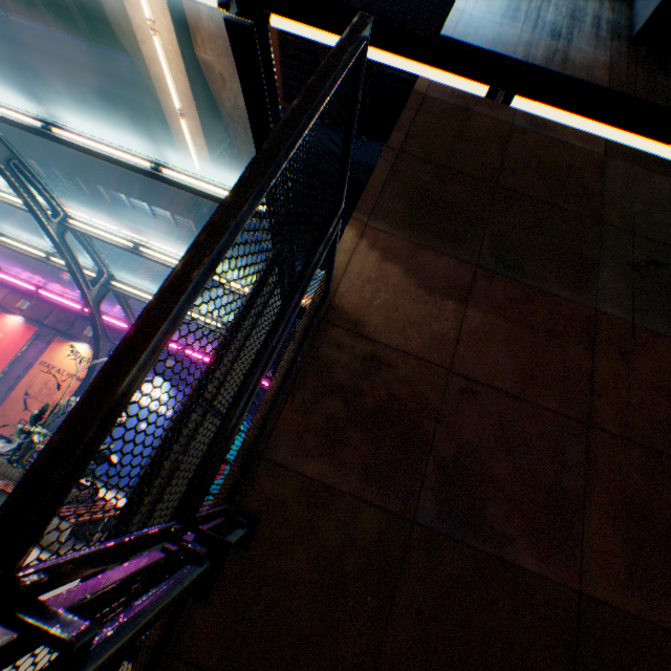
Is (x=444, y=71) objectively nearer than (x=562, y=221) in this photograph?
Yes

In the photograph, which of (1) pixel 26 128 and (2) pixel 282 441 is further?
(1) pixel 26 128

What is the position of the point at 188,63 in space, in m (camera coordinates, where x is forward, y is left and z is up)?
(10.37, 4.55, 8.41)

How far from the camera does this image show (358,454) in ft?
10.5

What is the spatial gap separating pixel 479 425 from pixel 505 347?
979 millimetres

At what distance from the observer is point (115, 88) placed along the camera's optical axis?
16250 mm

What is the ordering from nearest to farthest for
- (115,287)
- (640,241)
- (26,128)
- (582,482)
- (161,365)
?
(582,482)
(640,241)
(26,128)
(115,287)
(161,365)

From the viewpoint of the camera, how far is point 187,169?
14297 millimetres

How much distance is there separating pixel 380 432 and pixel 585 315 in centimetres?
297

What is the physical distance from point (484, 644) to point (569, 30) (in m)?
10.3

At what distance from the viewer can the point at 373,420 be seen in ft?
10.9

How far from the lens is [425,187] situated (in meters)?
4.68

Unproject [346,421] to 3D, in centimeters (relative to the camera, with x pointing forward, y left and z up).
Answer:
(329, -11, -85)

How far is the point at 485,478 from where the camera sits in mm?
3207

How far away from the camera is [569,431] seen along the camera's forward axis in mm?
3471

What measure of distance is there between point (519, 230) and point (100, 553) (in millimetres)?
5179

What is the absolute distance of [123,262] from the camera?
40562 mm

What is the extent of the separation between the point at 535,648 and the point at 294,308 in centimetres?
335

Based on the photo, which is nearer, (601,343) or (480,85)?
(480,85)

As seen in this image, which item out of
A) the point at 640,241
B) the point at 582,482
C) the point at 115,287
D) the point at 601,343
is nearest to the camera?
the point at 582,482

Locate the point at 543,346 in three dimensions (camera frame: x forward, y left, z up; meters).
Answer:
(3.84, -2.38, -0.13)

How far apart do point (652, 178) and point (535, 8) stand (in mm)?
4867

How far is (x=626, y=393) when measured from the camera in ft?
12.2
